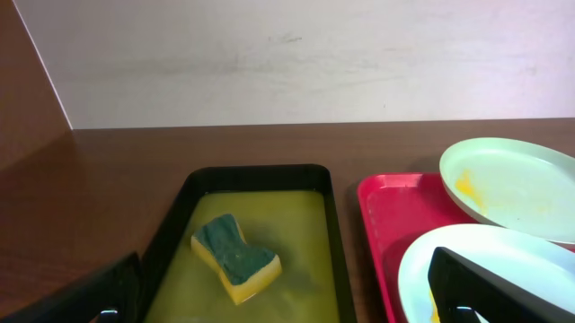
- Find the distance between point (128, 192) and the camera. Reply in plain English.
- About 43.7 centimetres from the camera.
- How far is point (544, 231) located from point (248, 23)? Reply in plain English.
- 53.1 centimetres or so.
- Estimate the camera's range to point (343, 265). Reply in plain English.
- About 26.6 centimetres from the camera.
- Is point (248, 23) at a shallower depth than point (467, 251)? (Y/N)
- N
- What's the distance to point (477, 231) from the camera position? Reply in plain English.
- Depth: 30.6 centimetres.
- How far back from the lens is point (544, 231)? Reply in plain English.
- Maybe 31.5 centimetres.
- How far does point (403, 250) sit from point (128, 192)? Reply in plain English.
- It comes to 38.8 centimetres.
